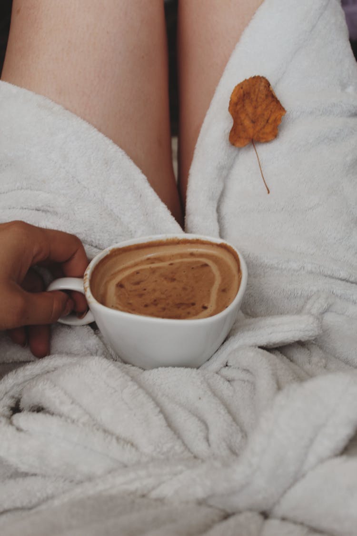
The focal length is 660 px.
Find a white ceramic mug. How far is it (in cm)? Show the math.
Location: (154, 330)
Opposite edges: (48, 290), (227, 333)
Span in pixels = √((227 − 48)² + (333 − 290)²) = 184 px
Physical span ≈ 11.8 cm
Depth = focal length × physical span / span in pixels = 660 × 11.8 / 184 = 42.3 cm
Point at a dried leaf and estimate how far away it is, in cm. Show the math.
Location: (254, 114)
Opposite edges: (256, 76), (267, 192)
Span in pixels = √((267 − 256)² + (192 − 76)²) = 117 px
Physical span ≈ 9.4 cm
Depth = focal length × physical span / span in pixels = 660 × 9.4 / 117 = 53.0 cm
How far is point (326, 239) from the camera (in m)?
0.509
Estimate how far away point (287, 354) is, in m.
0.469
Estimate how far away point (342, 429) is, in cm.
36.3
